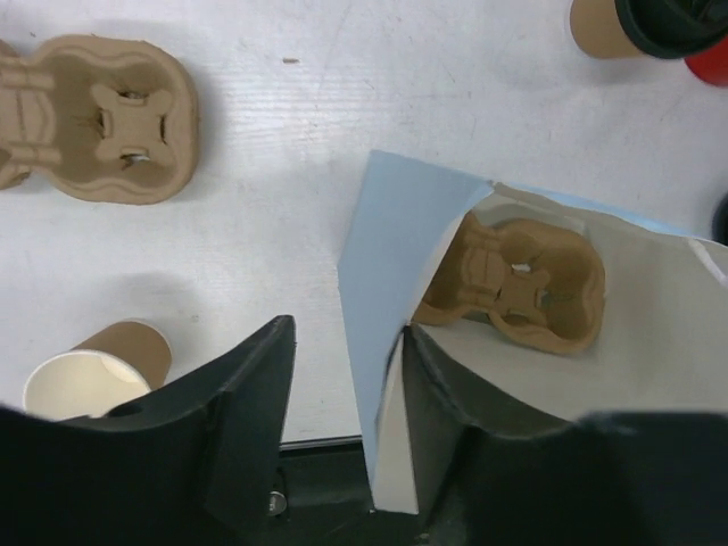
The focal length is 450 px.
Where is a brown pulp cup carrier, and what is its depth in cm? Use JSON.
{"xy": [99, 114], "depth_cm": 32.8}
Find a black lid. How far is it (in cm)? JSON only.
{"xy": [671, 29], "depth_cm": 26.9}
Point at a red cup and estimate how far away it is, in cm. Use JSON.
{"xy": [709, 65], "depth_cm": 36.3}
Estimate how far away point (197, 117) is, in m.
0.31
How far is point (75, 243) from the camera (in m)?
0.37
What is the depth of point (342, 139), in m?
0.37
